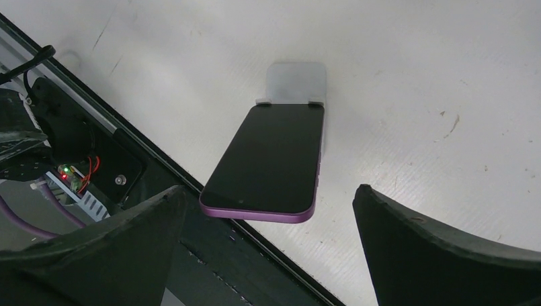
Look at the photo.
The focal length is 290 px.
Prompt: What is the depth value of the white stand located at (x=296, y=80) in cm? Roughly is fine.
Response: The distance from the camera to the white stand located at (x=296, y=80) is 33 centimetres.

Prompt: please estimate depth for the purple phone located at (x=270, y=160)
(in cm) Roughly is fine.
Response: From the lens, the purple phone located at (x=270, y=160) is about 20 centimetres away.

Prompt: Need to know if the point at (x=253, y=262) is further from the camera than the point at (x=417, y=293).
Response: yes

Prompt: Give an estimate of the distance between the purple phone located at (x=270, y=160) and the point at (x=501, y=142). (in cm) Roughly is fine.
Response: A string stretched from the purple phone located at (x=270, y=160) to the point at (x=501, y=142) would measure 25 centimetres.

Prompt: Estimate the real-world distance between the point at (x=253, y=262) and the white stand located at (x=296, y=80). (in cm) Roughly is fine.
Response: Measured in 3D, the distance from the point at (x=253, y=262) to the white stand located at (x=296, y=80) is 23 centimetres.

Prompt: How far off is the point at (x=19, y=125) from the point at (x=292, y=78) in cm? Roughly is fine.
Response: From the point at (x=292, y=78) to the point at (x=19, y=125) it is 28 centimetres.

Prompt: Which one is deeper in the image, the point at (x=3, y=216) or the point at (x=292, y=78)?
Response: Of the point at (x=292, y=78) and the point at (x=3, y=216), the one farther from the camera is the point at (x=3, y=216).

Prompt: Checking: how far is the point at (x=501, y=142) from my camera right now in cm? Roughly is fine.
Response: From the lens, the point at (x=501, y=142) is about 29 centimetres away.

